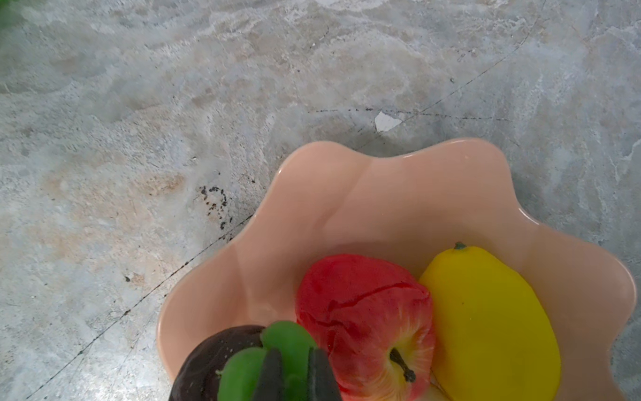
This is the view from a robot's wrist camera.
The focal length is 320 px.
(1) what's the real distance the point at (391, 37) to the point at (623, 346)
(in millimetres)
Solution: Estimated: 276 mm.
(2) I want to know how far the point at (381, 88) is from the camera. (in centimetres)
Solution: Depth: 24.8 cm.
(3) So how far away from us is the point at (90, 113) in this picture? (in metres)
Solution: Somewhere near 0.205 m.
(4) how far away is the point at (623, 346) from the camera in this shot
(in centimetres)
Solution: I'd say 25.5 cm.
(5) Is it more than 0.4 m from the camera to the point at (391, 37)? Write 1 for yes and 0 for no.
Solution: 0
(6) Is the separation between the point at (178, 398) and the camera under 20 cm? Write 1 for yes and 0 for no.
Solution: 1
